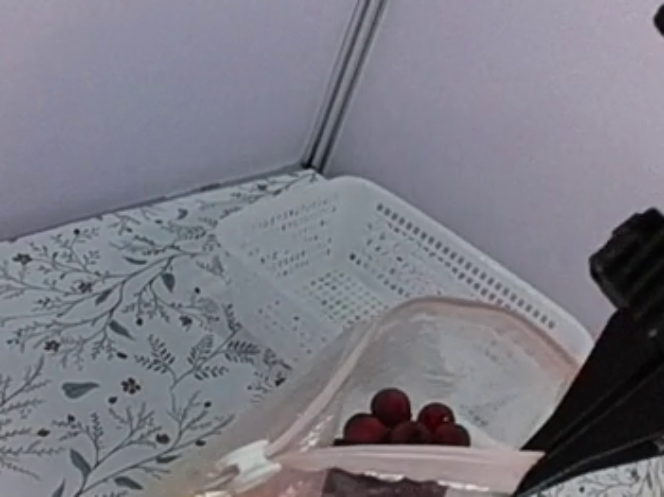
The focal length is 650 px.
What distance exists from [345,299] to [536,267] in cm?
29.6

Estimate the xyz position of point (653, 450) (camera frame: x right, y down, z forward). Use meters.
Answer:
(0.121, 0.075, 0.214)

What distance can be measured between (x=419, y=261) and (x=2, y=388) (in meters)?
0.47

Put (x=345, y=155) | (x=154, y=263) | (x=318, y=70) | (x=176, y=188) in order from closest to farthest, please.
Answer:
(x=154, y=263)
(x=176, y=188)
(x=318, y=70)
(x=345, y=155)

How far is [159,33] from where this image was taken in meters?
0.65

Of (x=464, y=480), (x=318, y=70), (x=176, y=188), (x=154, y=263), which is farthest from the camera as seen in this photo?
(x=318, y=70)

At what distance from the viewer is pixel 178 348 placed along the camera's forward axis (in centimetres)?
58.4

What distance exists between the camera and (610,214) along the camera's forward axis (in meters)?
0.78

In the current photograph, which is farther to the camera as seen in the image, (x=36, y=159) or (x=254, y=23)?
(x=254, y=23)

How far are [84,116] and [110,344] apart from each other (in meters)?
0.25

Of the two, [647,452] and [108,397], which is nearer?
[647,452]

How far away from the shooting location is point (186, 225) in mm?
754

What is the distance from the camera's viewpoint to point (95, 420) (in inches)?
19.08

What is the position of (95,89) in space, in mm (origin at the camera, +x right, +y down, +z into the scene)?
(-244, -167, 627)

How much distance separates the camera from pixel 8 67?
1.732ft

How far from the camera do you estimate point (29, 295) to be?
22.31 inches

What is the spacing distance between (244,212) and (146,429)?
22.4cm

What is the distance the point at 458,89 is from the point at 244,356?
49.0cm

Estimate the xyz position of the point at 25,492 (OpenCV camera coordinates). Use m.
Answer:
(-0.219, 0.177, 0.407)

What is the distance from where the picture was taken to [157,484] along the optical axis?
450mm

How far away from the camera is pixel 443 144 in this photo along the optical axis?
902 millimetres

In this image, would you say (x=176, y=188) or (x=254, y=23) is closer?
(x=254, y=23)

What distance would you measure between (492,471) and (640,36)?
67.4 centimetres
